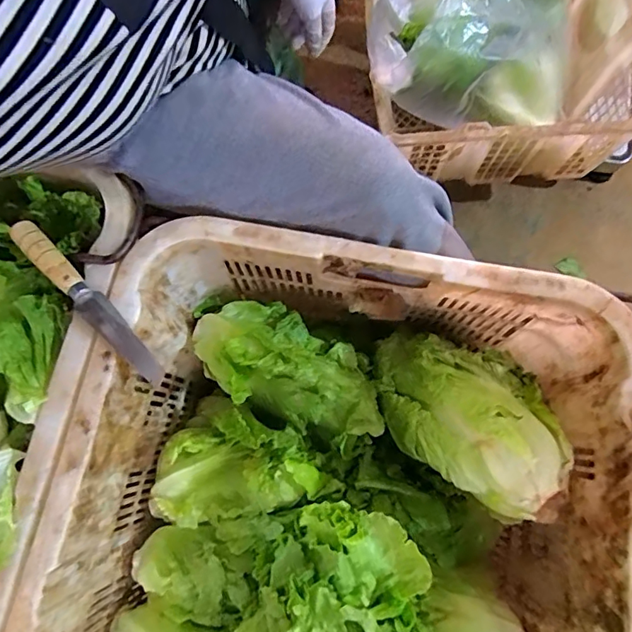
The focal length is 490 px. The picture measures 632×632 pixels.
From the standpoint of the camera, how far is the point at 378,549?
420 millimetres

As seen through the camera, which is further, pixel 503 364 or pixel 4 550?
pixel 503 364

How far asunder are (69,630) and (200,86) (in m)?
0.502

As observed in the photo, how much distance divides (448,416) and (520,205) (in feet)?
1.713

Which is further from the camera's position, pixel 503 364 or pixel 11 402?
pixel 503 364

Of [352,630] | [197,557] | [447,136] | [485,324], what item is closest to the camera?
[352,630]

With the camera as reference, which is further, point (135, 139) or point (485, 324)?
point (485, 324)

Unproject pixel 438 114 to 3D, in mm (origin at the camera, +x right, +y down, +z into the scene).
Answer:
(163, -268, 651)

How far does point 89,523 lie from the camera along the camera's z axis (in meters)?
0.438

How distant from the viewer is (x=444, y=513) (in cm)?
54.8

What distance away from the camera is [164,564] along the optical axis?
0.508m

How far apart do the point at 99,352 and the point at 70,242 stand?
0.122m

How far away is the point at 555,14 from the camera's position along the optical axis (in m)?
0.669

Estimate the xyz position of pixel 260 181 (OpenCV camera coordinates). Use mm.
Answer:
(-50, -123, 447)

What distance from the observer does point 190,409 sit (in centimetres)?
65.5

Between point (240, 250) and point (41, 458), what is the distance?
252mm

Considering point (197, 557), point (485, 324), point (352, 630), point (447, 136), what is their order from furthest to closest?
point (447, 136), point (485, 324), point (197, 557), point (352, 630)

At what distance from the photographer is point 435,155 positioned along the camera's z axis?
66.0 centimetres

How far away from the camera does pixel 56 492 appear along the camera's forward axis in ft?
1.337

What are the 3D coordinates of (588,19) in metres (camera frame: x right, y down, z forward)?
(0.401, -0.435, 0.720)

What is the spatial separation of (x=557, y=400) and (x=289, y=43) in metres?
0.570

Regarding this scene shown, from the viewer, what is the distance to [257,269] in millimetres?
526

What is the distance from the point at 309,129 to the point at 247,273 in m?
0.174
